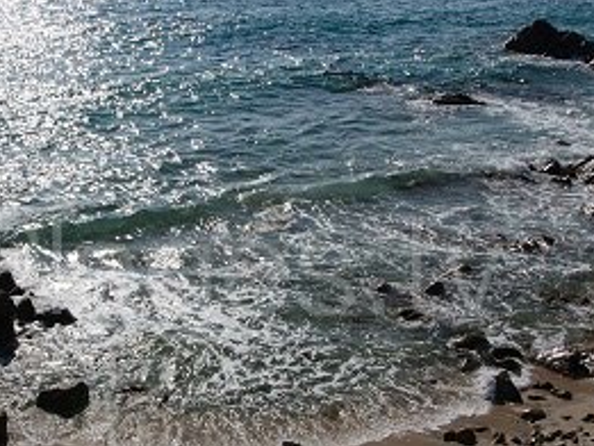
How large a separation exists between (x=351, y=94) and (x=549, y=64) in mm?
15940

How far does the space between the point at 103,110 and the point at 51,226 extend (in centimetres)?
1752

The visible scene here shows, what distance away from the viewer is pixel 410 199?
37431mm

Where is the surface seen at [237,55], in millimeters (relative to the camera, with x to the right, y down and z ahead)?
(-3991, -11180, 64020)

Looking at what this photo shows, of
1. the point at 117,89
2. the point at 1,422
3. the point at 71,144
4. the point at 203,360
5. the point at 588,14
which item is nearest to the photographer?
the point at 1,422

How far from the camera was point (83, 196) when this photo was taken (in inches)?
1401

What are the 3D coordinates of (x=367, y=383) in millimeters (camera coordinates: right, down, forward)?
(1679, 3926, 23941)

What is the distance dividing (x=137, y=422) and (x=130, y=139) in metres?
23.7

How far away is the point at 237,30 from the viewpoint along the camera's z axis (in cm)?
7355

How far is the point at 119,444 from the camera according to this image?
20721 mm

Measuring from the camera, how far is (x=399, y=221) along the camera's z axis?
3487cm

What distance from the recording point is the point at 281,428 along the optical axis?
21.8 m

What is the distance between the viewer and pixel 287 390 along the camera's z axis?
23.4 metres

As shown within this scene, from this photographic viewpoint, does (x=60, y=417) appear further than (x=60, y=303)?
No

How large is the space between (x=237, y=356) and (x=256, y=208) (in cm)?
1133

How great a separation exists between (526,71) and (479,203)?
85.0ft

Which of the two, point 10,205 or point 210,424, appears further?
point 10,205

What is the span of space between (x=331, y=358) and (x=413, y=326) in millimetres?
3067

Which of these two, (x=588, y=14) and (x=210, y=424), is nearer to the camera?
(x=210, y=424)

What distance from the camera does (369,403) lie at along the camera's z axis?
75.6ft

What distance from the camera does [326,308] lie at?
1091 inches

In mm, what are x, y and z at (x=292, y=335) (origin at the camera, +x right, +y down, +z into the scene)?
(-155, 3031, 26024)

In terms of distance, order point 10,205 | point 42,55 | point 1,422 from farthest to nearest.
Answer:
point 42,55
point 10,205
point 1,422
